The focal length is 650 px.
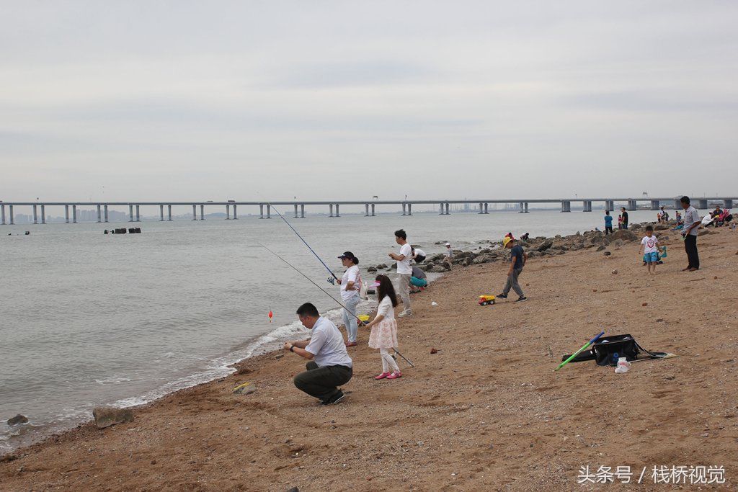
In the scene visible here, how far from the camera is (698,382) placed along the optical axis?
20.7 ft

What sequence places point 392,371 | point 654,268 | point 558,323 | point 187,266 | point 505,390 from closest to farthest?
point 505,390 → point 392,371 → point 558,323 → point 654,268 → point 187,266

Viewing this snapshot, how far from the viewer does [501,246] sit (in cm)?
4744

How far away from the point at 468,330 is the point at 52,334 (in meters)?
11.9

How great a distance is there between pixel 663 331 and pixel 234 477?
602 centimetres

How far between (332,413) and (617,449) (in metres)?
3.51

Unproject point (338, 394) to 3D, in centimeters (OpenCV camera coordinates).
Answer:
(-38, 186, 810)

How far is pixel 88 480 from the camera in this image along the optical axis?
21.8ft

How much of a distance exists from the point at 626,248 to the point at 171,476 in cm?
2261

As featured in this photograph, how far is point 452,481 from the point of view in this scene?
16.6 feet

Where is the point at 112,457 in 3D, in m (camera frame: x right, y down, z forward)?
(-2.90, 2.39, 7.32)

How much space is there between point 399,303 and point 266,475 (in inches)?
458

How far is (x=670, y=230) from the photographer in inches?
1296

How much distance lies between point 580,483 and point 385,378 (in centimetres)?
447

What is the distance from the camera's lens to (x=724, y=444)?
486 cm

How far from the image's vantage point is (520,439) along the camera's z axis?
18.8 feet

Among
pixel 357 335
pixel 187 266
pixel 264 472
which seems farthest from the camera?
pixel 187 266

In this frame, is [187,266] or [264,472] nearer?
[264,472]

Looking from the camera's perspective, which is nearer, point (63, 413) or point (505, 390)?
point (505, 390)

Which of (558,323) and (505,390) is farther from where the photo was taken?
(558,323)

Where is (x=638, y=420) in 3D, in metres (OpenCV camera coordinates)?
(2.36, 1.53, 5.66)

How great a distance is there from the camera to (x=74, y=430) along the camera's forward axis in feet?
28.6

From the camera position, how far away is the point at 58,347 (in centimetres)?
1549
